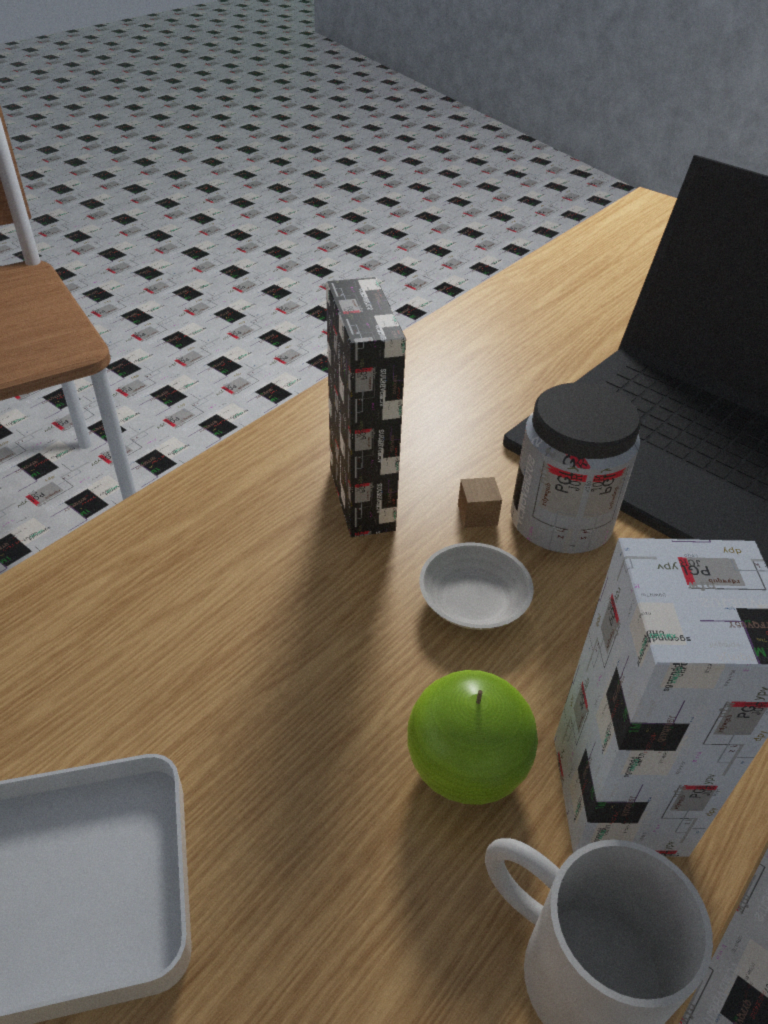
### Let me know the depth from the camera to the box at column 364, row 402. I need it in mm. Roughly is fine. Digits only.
554

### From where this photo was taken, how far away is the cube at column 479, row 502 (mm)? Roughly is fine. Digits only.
636

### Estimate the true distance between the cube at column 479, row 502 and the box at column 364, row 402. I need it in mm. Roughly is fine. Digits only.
138

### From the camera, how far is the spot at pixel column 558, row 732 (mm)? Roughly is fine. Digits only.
503

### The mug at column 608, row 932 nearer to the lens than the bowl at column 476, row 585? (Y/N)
Y.

